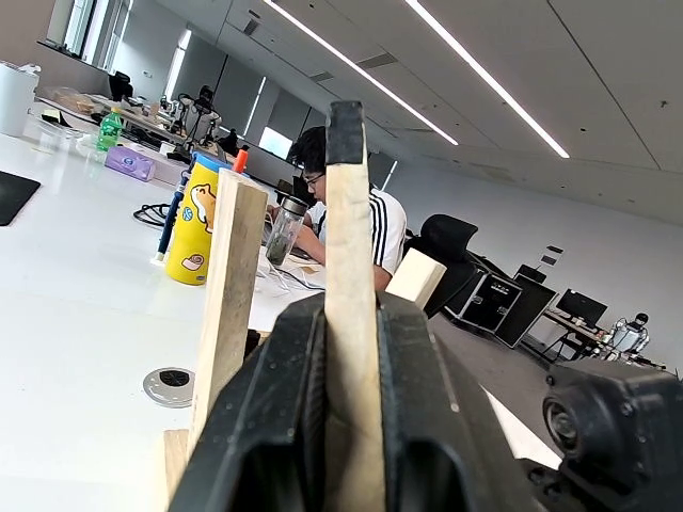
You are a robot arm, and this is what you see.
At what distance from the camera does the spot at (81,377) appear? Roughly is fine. The z-distance from the camera to the spot at (81,377) is 0.30 m.
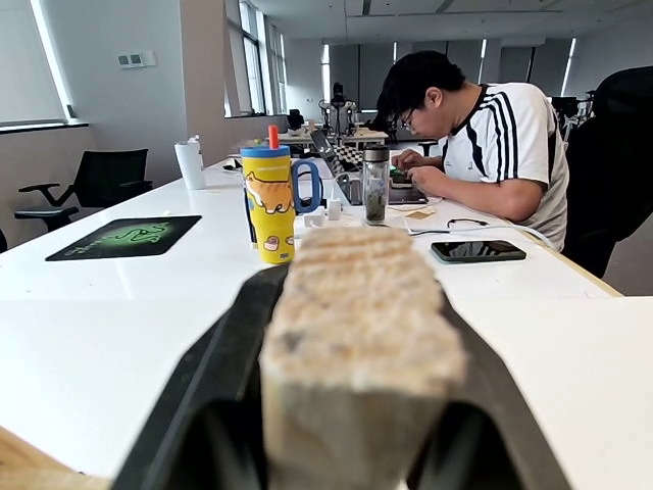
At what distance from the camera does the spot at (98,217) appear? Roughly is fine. The z-distance from the camera to the spot at (98,217) is 0.91 m.
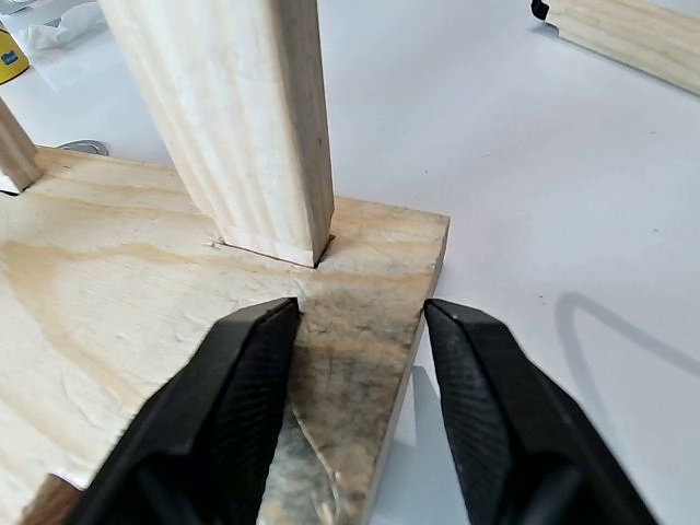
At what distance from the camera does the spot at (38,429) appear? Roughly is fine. The z-distance from the camera to the spot at (38,429) is 0.09 m.
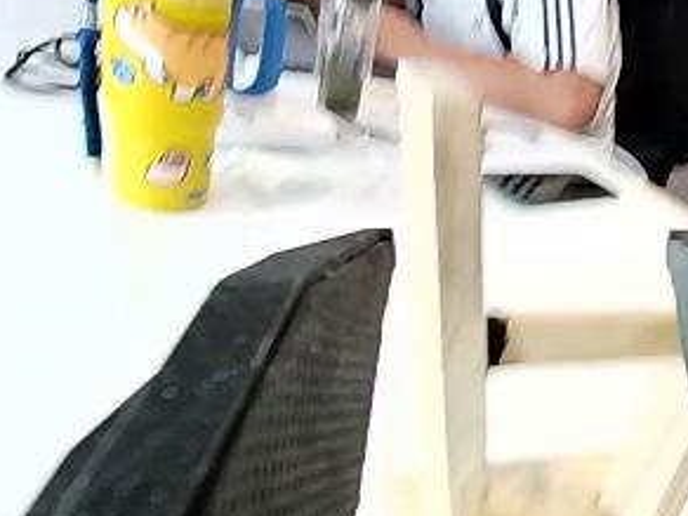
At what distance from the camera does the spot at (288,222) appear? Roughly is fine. The z-distance from the camera to the spot at (288,222) is 0.63 m.
